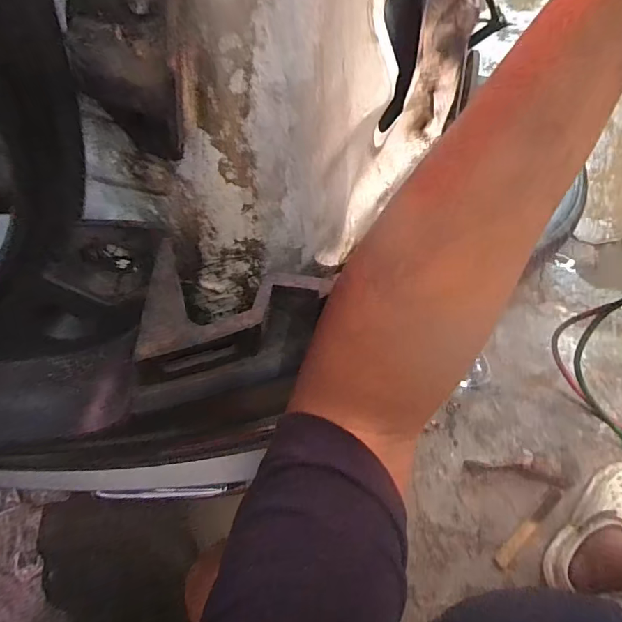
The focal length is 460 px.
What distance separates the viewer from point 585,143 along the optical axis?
0.683 feet

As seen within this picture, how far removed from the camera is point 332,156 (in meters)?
0.286

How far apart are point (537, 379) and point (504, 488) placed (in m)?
0.258

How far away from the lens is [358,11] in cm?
27.1

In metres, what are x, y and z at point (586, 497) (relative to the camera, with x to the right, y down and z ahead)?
(0.536, 0.363, 0.902)

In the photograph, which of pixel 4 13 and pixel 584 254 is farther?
pixel 584 254

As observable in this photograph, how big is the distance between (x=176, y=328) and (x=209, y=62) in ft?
0.461

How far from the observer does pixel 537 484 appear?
3.073 ft

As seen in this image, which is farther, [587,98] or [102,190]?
[102,190]

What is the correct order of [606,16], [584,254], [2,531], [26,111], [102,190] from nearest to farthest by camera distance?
[606,16], [26,111], [102,190], [2,531], [584,254]

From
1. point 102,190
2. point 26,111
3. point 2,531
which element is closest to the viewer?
point 26,111

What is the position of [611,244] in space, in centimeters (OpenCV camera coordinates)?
(77.0, -17.0, 118.7)

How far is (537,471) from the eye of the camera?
0.924 m

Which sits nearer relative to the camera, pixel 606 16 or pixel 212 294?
pixel 606 16

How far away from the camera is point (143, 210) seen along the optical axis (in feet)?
0.952

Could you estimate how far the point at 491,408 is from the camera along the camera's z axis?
100.6 cm

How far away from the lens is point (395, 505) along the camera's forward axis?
0.808 ft

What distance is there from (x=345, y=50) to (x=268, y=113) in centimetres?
6.5

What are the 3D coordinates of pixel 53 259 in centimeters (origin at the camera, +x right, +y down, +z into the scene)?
(-16.4, -3.3, 29.5)

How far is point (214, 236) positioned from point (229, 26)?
122 mm

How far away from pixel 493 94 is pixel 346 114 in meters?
0.098

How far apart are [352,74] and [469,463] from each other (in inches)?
34.42

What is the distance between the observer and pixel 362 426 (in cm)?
25.3
